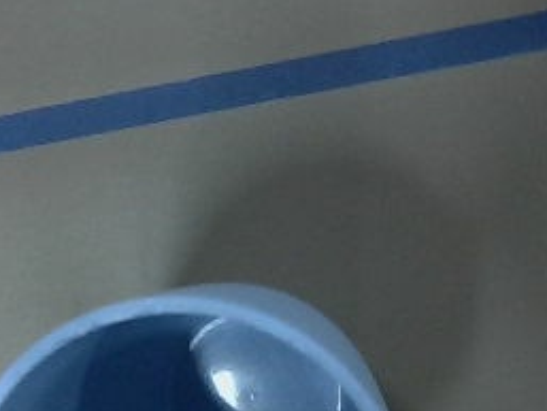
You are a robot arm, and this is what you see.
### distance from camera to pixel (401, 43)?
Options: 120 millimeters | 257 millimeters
257 millimeters

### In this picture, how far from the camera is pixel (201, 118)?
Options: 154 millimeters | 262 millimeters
262 millimeters

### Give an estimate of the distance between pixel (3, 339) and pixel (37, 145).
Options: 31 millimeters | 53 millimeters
53 millimeters

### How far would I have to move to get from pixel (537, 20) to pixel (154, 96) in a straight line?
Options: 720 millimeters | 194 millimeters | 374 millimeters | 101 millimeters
101 millimeters

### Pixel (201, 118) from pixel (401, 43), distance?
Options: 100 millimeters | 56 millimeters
56 millimeters

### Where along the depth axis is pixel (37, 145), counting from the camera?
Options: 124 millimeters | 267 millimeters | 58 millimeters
267 millimeters

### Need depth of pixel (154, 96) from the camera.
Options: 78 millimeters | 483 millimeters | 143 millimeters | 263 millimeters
263 millimeters

